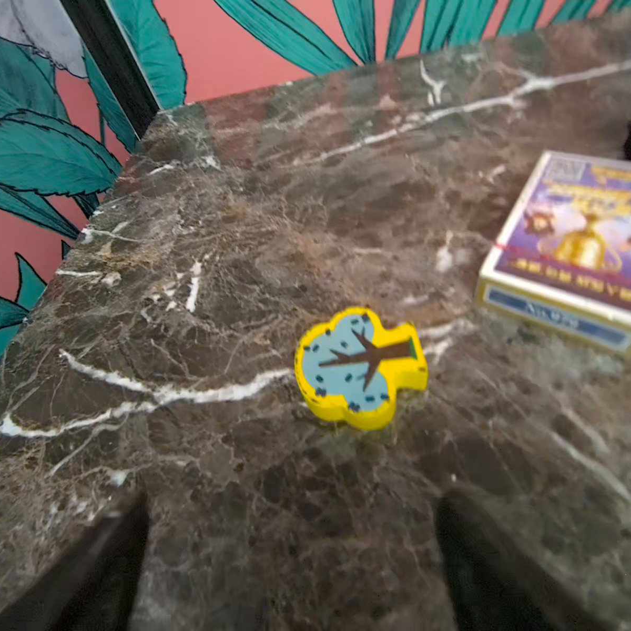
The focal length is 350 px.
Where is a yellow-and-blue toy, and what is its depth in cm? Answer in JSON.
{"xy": [357, 360], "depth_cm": 15.1}
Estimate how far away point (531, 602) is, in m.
0.074
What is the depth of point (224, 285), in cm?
22.1
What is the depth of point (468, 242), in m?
0.188
